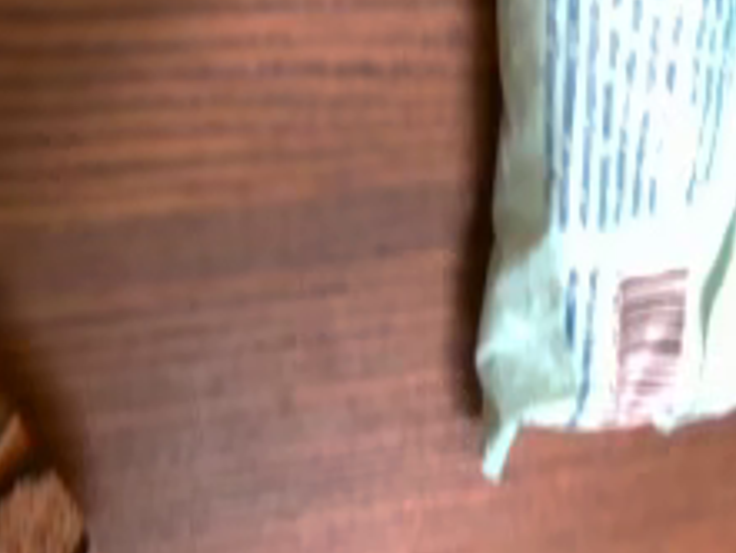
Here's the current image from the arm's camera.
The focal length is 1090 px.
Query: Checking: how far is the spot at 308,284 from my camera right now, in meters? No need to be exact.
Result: 0.16 meters
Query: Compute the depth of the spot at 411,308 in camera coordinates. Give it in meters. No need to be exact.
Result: 0.16 meters
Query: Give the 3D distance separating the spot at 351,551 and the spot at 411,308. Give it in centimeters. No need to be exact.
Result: 4 centimeters
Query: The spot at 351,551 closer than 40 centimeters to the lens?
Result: Yes
